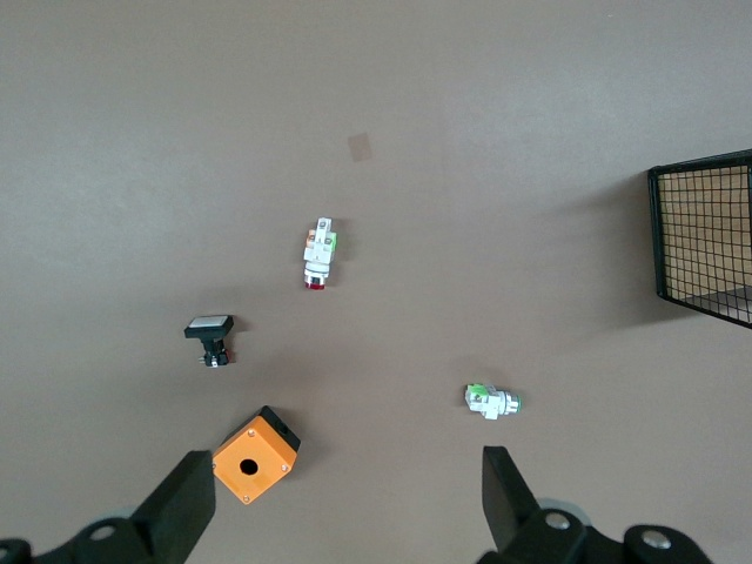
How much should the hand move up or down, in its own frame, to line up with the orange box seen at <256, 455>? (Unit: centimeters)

16.5 centimeters down

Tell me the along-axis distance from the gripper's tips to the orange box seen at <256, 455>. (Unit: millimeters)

350 millimeters

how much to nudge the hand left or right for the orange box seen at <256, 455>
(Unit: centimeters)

13.3 centimeters to the left

